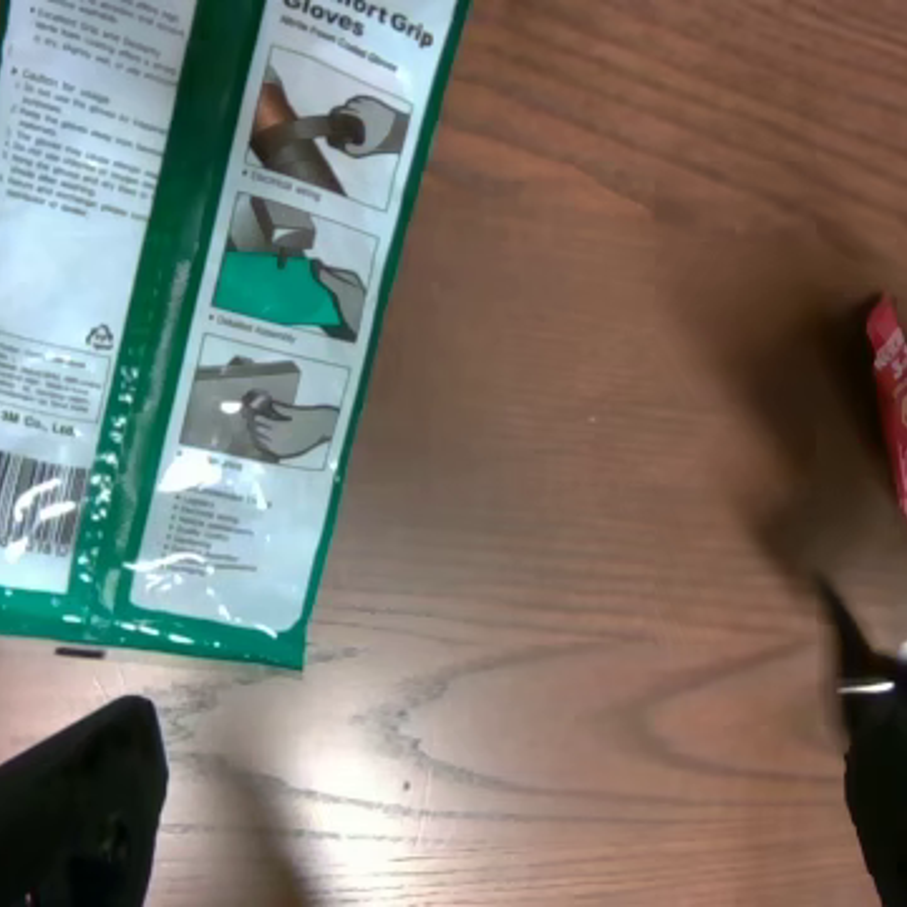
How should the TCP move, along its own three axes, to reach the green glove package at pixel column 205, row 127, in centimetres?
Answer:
left 9.4, then up 5.2, then forward 21.0
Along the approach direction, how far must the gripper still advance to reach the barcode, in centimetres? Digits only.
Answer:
16.2
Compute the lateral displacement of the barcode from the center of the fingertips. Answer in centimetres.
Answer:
left 15.6
